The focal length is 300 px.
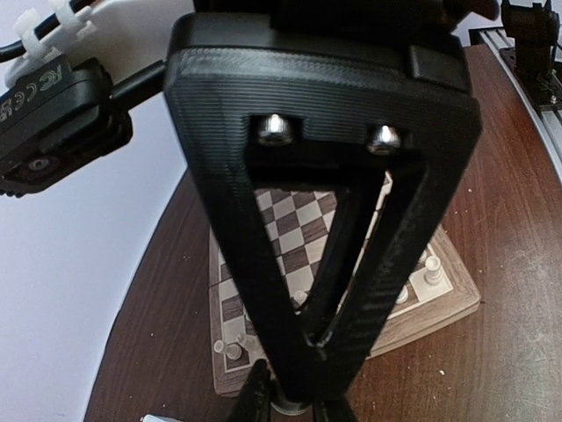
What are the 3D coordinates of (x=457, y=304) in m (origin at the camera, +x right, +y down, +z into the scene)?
(0.148, 0.075, 0.226)

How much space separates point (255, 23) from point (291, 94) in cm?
1.6

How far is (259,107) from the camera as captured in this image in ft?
0.150

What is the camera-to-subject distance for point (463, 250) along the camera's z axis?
0.273 m

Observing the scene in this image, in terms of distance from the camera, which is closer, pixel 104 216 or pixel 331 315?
pixel 331 315

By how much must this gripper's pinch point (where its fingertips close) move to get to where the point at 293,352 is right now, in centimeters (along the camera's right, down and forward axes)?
(0.0, -2.3, -3.1)

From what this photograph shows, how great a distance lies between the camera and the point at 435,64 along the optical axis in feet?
0.166

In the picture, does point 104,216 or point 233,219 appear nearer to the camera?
point 233,219

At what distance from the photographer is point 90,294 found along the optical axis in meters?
0.475

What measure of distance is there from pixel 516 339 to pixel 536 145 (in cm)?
25.2

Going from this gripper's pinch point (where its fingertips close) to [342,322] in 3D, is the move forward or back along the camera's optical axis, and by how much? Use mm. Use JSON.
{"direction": "back", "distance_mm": 28}

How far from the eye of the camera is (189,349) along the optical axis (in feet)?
1.202

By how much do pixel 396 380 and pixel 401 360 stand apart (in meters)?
0.020

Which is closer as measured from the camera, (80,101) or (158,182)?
(80,101)

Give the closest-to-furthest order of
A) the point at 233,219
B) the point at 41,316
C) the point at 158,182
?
the point at 233,219
the point at 41,316
the point at 158,182

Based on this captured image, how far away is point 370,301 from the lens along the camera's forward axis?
0.202ft

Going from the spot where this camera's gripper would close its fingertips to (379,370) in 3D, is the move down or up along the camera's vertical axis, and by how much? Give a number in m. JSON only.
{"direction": "down", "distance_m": 0.090}

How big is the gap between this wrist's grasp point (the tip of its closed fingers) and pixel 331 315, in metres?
0.025

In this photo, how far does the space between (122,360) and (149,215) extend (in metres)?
0.324

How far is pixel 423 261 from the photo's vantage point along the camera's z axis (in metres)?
0.265

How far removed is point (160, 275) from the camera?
49.1 cm

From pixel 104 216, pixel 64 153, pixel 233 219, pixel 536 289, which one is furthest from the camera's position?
pixel 104 216

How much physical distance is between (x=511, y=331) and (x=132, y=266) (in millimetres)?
647

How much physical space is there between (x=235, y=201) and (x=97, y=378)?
0.586 m

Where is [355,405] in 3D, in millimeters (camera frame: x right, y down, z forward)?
(62, 175, 237)

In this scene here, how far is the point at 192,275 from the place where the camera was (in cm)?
44.8

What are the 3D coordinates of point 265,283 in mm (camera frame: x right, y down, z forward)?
(-5, 12, 57)
